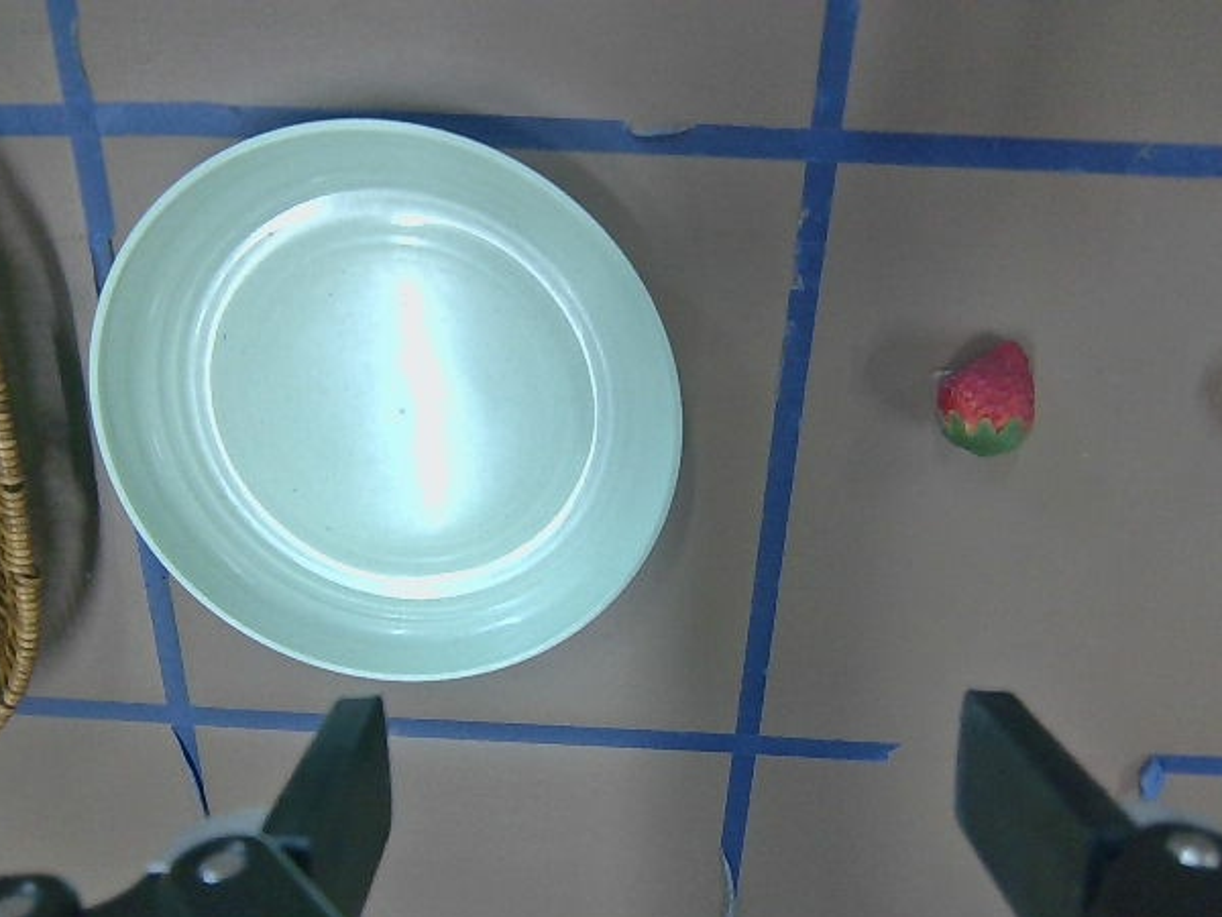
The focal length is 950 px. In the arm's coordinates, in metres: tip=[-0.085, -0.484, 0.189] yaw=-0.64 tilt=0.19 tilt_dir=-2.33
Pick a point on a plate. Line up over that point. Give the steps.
Plate: at (385, 392)
Where the gripper would land: (657, 407)
Error right in the image ≈ -0.094 m
Error up in the image ≈ 0.002 m
Image right, in the arm's axes = (cos(yaw), sin(yaw)) = (cos(-0.64), sin(-0.64)) = (0.802, -0.597)
Image up, in the arm's axes = (-sin(yaw), cos(yaw)) = (0.597, 0.802)
Move = error right × image right + error up × image up = -0.094 × (0.802, -0.597) + 0.002 × (0.597, 0.802) = (-0.074, 0.058) m
Goal = tip + move = (-0.085, -0.484) + (-0.074, 0.058) = (-0.159, -0.426) m
Length of the move = √((-0.074)² + 0.058²) = 0.094 m
Already lined up (within 0.02 m)? 0.094 ≥ 0.02, so no
